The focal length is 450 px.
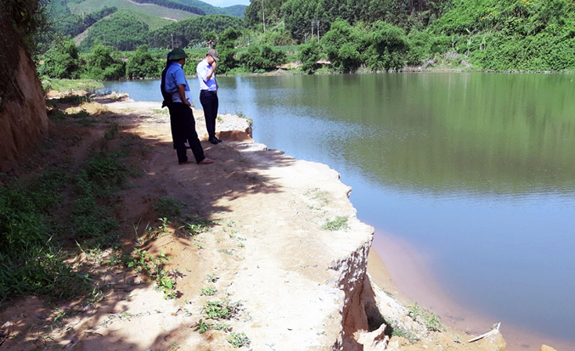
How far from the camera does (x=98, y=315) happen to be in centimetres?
282

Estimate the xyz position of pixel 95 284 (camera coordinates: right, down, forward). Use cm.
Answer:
(-133, 76, 313)

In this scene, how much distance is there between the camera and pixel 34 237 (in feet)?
11.5

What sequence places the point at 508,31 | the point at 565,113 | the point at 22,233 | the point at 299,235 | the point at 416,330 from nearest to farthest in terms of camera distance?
the point at 22,233 → the point at 299,235 → the point at 416,330 → the point at 565,113 → the point at 508,31

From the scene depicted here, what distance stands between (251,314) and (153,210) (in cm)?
170

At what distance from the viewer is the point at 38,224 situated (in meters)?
3.75

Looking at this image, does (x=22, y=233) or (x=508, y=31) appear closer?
(x=22, y=233)

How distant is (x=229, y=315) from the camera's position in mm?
2947

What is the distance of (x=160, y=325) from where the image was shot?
2797 millimetres

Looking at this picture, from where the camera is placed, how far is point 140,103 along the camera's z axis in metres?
13.8

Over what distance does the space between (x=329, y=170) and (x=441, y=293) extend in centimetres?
231

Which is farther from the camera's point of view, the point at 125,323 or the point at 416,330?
the point at 416,330

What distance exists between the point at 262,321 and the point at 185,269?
86 cm

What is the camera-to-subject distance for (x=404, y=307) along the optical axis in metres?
5.50

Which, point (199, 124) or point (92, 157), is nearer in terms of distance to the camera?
point (92, 157)

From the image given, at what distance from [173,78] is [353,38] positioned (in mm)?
48915

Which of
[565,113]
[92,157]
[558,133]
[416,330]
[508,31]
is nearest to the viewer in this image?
[416,330]

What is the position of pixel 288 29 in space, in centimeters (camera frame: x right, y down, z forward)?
(19, -2312, 7125)

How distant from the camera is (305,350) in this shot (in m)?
2.67

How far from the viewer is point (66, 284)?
3.04 m

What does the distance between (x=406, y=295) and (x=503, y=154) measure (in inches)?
310

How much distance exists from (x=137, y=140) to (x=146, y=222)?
3.61 m

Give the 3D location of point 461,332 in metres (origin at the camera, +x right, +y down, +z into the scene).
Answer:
(2.05, 1.85, 5.31)
